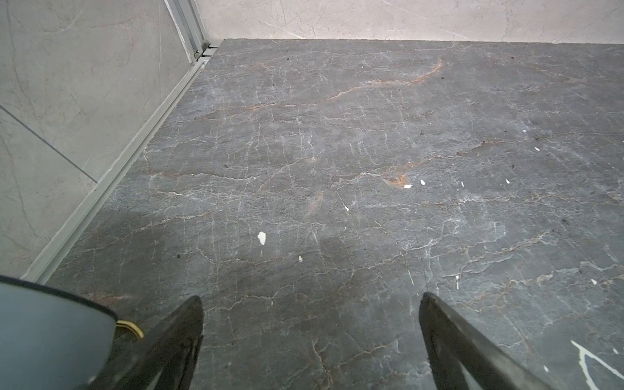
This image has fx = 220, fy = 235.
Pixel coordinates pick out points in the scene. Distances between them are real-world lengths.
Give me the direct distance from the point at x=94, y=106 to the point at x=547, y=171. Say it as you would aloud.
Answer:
Nineteen inches
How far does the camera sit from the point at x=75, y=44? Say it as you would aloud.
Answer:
Nine inches
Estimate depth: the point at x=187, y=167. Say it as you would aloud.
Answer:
Eight inches
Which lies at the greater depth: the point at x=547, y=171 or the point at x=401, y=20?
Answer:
The point at x=401, y=20
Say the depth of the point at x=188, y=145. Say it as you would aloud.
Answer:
Nine inches
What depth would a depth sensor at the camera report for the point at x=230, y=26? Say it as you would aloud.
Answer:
Fifteen inches
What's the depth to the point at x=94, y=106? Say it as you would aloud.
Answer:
Ten inches
